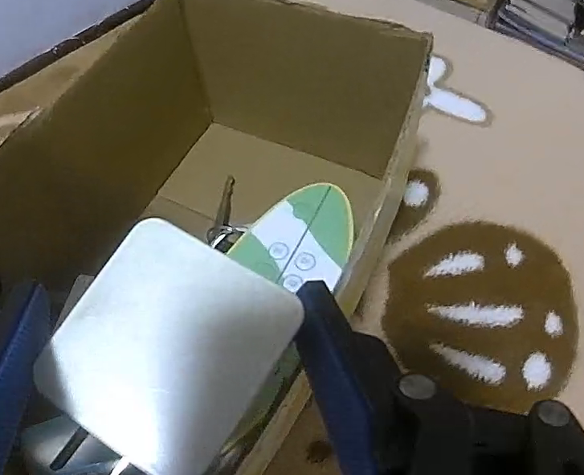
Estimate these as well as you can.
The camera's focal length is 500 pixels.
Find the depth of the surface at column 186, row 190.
29.3 centimetres.
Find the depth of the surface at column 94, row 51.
44.6 centimetres.
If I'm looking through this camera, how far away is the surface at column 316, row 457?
21.3 centimetres.
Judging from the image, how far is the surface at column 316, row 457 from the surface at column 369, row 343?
13.8 centimetres.
